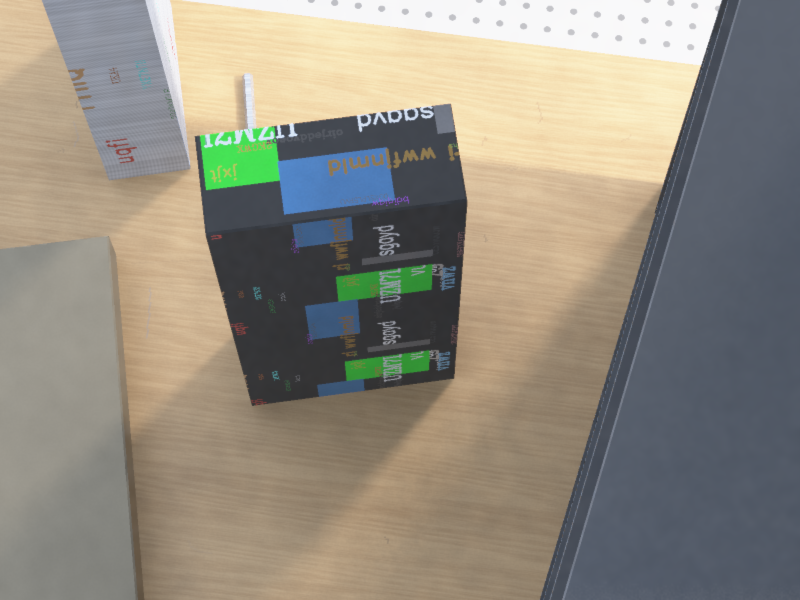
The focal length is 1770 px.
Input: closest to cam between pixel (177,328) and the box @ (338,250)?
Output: box @ (338,250)
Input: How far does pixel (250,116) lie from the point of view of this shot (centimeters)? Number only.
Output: 82.4
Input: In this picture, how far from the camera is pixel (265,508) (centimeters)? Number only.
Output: 76.1
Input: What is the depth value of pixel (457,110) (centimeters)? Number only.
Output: 82.9
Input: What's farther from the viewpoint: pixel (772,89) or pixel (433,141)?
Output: pixel (433,141)
